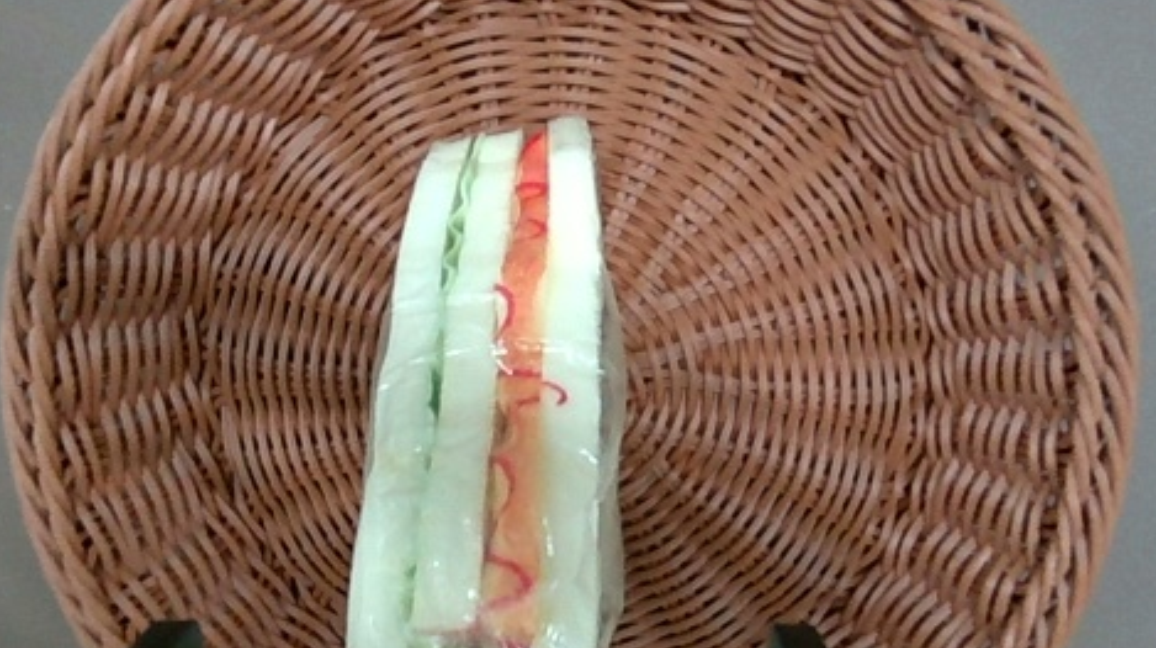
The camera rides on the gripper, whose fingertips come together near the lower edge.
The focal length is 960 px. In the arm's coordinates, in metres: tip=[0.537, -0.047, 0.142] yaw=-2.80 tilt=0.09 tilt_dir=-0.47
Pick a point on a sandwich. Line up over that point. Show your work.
Sandwich: pixel (489, 432)
Spot straight below the gripper: (504, 603)
Offset right in the image ≈ -0.006 m
Offset up in the image ≈ 0.028 m
Image right, in the arm's axes = (cos(yaw), sin(yaw)) = (cos(-2.80), sin(-2.80)) = (-0.942, -0.335)
Image up, in the arm's axes = (-sin(yaw), cos(yaw)) = (0.335, -0.942)
Move = offset right × image right + offset up × image up = -0.006 × (-0.942, -0.335) + 0.028 × (0.335, -0.942) = (0.015, -0.024) m
Goal = tip + move = (0.537, -0.047) + (0.015, -0.024) = (0.552, -0.071) m
Length of the move = √(0.015² + (-0.024)²) = 0.028 m
Already lined up (within 0.02 m)? 0.028 ≥ 0.02, so no
